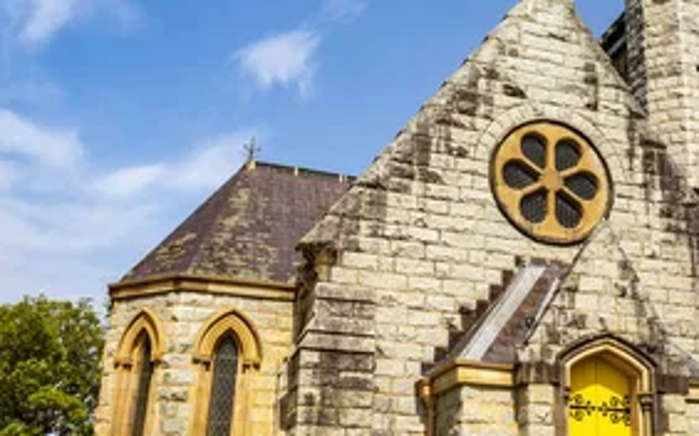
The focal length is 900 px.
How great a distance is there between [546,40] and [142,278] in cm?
970

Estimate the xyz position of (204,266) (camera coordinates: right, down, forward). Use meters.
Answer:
(-2.89, 0.97, 19.02)

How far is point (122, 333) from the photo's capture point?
19.3 meters

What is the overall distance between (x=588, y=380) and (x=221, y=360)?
773 cm

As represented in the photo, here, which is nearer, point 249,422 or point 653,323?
point 653,323

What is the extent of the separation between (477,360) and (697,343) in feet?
17.1

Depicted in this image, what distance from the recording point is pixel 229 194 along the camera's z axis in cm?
2162

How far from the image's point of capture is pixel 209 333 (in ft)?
60.8

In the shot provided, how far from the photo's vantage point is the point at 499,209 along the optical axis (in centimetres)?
1714

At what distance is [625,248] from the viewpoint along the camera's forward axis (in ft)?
56.1

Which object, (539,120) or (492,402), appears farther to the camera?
(539,120)

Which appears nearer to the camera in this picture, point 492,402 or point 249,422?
point 492,402

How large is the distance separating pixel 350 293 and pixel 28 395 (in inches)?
763

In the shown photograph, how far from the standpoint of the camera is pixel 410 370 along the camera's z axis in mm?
15763

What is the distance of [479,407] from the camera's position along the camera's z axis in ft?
46.1

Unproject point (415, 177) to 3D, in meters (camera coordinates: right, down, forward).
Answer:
(1.24, -0.76, 16.87)

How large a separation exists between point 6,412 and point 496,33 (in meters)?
22.9

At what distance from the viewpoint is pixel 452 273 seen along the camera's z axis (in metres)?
16.5

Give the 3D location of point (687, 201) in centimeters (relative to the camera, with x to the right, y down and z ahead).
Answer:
(694, -32, 1784)

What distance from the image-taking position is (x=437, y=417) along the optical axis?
1527 centimetres

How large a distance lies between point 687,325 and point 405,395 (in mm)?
5686
